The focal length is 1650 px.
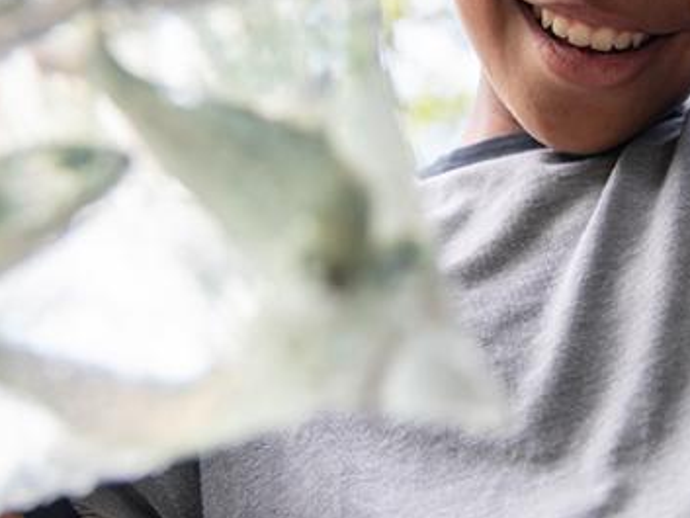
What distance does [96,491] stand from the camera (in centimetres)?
74

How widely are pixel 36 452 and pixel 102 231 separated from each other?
53 mm

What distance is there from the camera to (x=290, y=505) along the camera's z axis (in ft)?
2.34

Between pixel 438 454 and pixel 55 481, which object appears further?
pixel 438 454

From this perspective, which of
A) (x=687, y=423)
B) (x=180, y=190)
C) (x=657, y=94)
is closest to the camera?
(x=180, y=190)

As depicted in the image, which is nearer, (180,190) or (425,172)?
(180,190)

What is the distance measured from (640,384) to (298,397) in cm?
31

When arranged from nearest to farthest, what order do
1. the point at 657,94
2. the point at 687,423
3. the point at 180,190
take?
the point at 180,190
the point at 687,423
the point at 657,94

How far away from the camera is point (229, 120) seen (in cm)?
38

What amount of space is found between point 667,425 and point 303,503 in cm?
16

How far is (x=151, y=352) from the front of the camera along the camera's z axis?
382mm

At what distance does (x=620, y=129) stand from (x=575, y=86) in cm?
3

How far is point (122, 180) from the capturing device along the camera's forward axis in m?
0.39

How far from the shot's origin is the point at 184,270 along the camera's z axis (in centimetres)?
39

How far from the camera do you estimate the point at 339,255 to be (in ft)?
1.18

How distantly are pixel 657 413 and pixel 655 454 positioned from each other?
2 centimetres

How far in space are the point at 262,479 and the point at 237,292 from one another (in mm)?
365

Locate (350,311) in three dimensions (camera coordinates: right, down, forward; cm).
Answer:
(0, 1, 36)

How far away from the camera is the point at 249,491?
2.41ft

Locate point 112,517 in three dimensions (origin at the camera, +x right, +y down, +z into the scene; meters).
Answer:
(-0.11, 0.12, 0.76)

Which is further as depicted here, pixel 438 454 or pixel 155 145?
pixel 438 454

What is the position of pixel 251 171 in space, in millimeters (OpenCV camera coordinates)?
(-21, -20, 370)

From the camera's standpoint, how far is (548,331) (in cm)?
70
